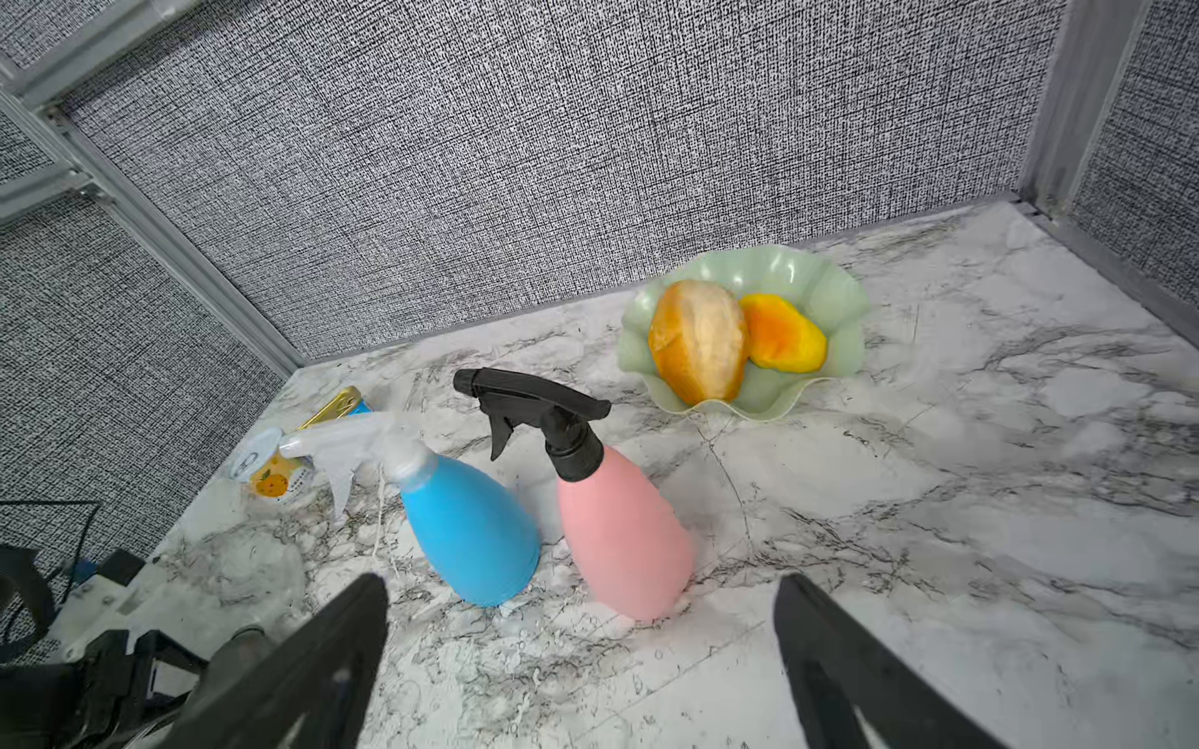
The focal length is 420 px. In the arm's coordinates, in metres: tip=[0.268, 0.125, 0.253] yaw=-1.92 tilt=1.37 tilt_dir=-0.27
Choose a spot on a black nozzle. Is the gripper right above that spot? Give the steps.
Black nozzle: pixel (538, 410)
Going straight down, the gripper lands: below the image
Error right in the image ≈ -0.052 m
Error up in the image ≈ 0.128 m
Image right, in the arm's axes = (cos(yaw), sin(yaw)) = (cos(-1.92), sin(-1.92)) = (-0.342, -0.940)
Image up, in the arm's axes = (-sin(yaw), cos(yaw)) = (0.940, -0.342)
Move = error right · image right + error up · image up = -0.052 · (-0.342, -0.940) + 0.128 · (0.940, -0.342) = (0.138, 0.005) m
Target = tip + move = (0.268, 0.125) + (0.138, 0.005) = (0.406, 0.130) m
Length of the move = √(0.138² + 0.005²) = 0.138 m
Lined up (within 0.02 m)? 0.138 ≥ 0.02, so no
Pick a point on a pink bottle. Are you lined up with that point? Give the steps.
Pink bottle: pixel (622, 538)
Going straight down, the gripper lands: below the image
Error right in the image ≈ -0.032 m
Error up in the image ≈ 0.100 m
Image right, in the arm's axes = (cos(yaw), sin(yaw)) = (cos(-1.92), sin(-1.92)) = (-0.342, -0.940)
Image up, in the arm's axes = (-sin(yaw), cos(yaw)) = (0.940, -0.342)
Move = error right · image right + error up · image up = -0.032 · (-0.342, -0.940) + 0.100 · (0.940, -0.342) = (0.105, -0.004) m
Target = tip + move = (0.268, 0.125) + (0.105, -0.004) = (0.373, 0.121) m
Length of the move = √(0.105² + (-0.004)²) = 0.105 m
Lined up (within 0.02 m)? 0.105 ≥ 0.02, so no
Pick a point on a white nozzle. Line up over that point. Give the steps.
White nozzle: pixel (354, 447)
Going straight down, the gripper lands: below the image
Error right in the image ≈ -0.186 m
Error up in the image ≈ 0.139 m
Image right, in the arm's axes = (cos(yaw), sin(yaw)) = (cos(-1.92), sin(-1.92)) = (-0.342, -0.940)
Image up, in the arm's axes = (-sin(yaw), cos(yaw)) = (0.940, -0.342)
Move = error right · image right + error up · image up = -0.186 · (-0.342, -0.940) + 0.139 · (0.940, -0.342) = (0.194, 0.127) m
Target = tip + move = (0.268, 0.125) + (0.194, 0.127) = (0.462, 0.252) m
Length of the move = √(0.194² + 0.127²) = 0.232 m
Lined up before moving (within 0.02 m)? 0.232 ≥ 0.02, so no
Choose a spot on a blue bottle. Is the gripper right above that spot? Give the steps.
Blue bottle: pixel (469, 532)
Going straight down, the gripper lands: below the image
Error right in the image ≈ -0.149 m
Error up in the image ≈ 0.126 m
Image right, in the arm's axes = (cos(yaw), sin(yaw)) = (cos(-1.92), sin(-1.92)) = (-0.342, -0.940)
Image up, in the arm's axes = (-sin(yaw), cos(yaw)) = (0.940, -0.342)
Move = error right · image right + error up · image up = -0.149 · (-0.342, -0.940) + 0.126 · (0.940, -0.342) = (0.169, 0.097) m
Target = tip + move = (0.268, 0.125) + (0.169, 0.097) = (0.437, 0.222) m
Length of the move = √(0.169² + 0.097²) = 0.195 m
Lined up (within 0.02 m)? 0.195 ≥ 0.02, so no
